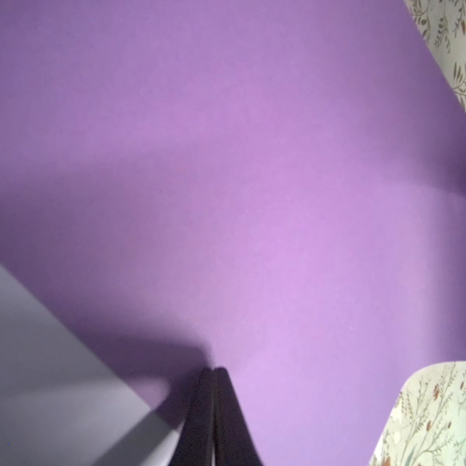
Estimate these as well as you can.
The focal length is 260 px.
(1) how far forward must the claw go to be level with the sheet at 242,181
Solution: 3.0 cm.
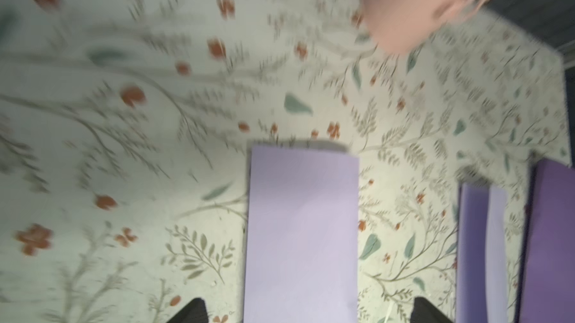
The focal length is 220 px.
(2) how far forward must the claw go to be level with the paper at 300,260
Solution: 9.1 cm.
